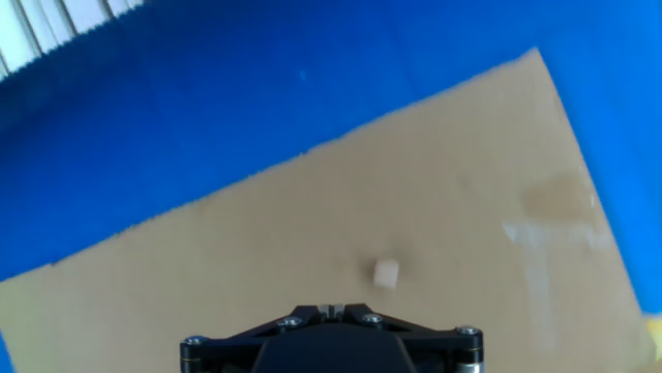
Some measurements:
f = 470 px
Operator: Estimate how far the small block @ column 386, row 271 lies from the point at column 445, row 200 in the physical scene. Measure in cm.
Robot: 8.5 cm
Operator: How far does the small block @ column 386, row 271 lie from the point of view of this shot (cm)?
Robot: 43.1 cm
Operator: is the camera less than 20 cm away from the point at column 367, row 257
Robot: nope
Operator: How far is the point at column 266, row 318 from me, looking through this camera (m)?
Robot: 0.435 m
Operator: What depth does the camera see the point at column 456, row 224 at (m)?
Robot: 0.430 m
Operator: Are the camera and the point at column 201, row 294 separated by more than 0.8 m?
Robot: nope
